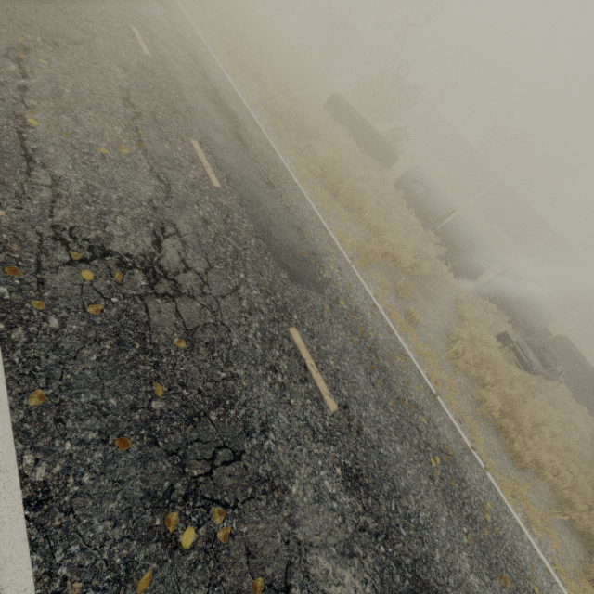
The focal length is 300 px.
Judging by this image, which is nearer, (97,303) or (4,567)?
(4,567)

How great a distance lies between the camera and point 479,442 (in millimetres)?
7082

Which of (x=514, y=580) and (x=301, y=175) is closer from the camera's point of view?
(x=514, y=580)

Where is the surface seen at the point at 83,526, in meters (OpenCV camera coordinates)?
(-1.73, 1.87, 2.42)

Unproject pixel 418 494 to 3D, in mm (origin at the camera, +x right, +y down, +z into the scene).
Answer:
(1926, 3136, 4723)

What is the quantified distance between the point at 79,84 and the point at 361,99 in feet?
95.0

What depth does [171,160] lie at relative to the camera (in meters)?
5.87

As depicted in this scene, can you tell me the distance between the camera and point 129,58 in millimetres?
7238

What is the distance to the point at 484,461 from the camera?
6980 millimetres

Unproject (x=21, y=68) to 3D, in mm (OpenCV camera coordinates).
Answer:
(-4575, -3803, 4938)

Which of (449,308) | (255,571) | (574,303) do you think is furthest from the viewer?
(574,303)

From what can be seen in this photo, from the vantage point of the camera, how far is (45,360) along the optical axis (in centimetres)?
290

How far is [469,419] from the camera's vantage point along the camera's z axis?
7445 mm

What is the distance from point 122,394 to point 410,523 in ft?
14.1

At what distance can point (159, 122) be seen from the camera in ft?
21.0

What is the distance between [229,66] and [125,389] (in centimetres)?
1463

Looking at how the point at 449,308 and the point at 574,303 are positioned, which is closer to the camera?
the point at 449,308

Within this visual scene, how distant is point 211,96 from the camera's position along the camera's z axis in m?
9.03

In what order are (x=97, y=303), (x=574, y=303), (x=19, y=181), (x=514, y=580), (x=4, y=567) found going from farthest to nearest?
(x=574, y=303)
(x=514, y=580)
(x=19, y=181)
(x=97, y=303)
(x=4, y=567)

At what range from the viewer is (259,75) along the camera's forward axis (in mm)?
14727

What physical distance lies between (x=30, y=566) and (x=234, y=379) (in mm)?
2265
